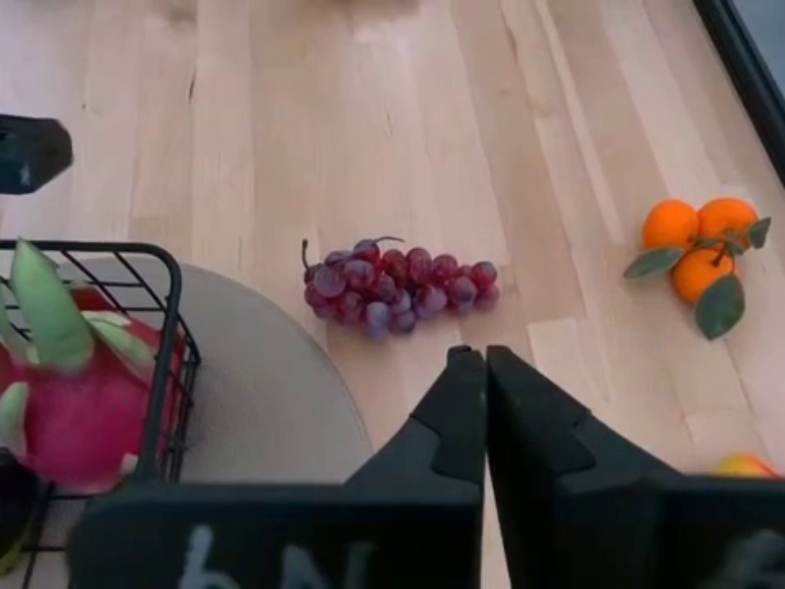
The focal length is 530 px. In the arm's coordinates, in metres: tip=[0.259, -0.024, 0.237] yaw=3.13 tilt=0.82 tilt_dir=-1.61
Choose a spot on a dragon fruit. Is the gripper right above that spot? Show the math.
Dragon fruit: at (71, 375)
Where the gripper would land: (418, 494)
Error right in the image ≈ -0.161 m
Error up in the image ≈ 0.038 m
Image right, in the arm's axes = (cos(yaw), sin(yaw)) = (cos(3.13), sin(3.13)) = (-1.000, 0.012)
Image up, in the arm's axes = (-sin(yaw), cos(yaw)) = (-0.012, -1.000)
Move = error right × image right + error up × image up = -0.161 × (-1.000, 0.012) + 0.038 × (-0.012, -1.000) = (0.161, -0.040) m
Target = tip + move = (0.259, -0.024) + (0.161, -0.040) = (0.420, -0.064) m
Distance to move = √(0.161² + (-0.040)²) = 0.166 m
Lined up (within 0.02 m)? 0.166 ≥ 0.02, so no
